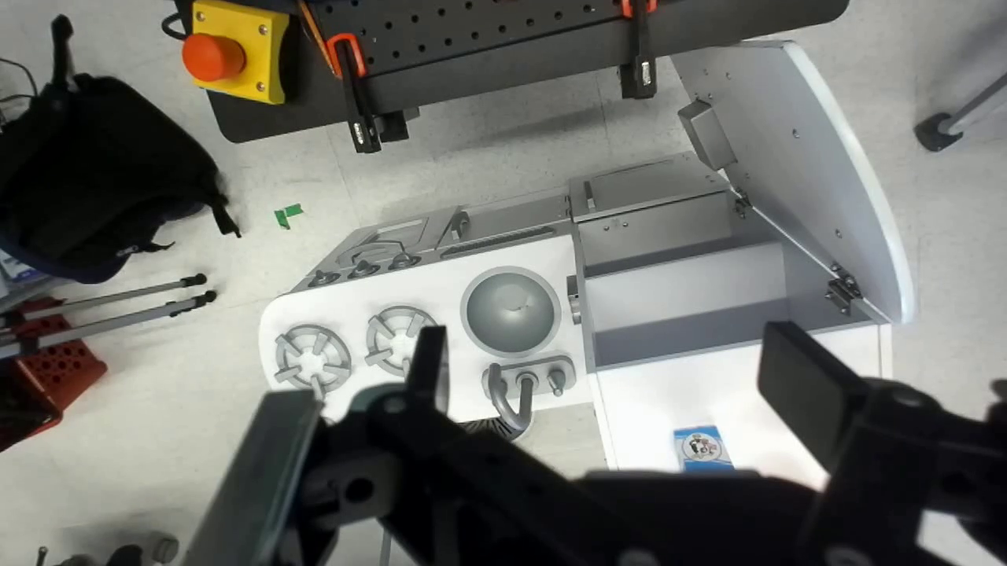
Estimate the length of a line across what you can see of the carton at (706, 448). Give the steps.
True size ≈ 4.4 cm
Edges: (677, 453), (724, 446)
Size in pixels = √((724 − 677)² + (453 − 446)²) = 48 px
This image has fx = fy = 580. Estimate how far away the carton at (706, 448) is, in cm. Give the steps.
Distance = focal length × true size / size in pixels = 580 × 4.4 / 48 = 53.2 cm
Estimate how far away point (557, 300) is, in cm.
93.0
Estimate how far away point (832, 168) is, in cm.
44.4
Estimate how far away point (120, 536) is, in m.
1.946
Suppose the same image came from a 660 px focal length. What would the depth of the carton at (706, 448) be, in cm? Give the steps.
Distance = focal length × true size / size in pixels = 660 × 4.4 / 48 = 60.5 cm
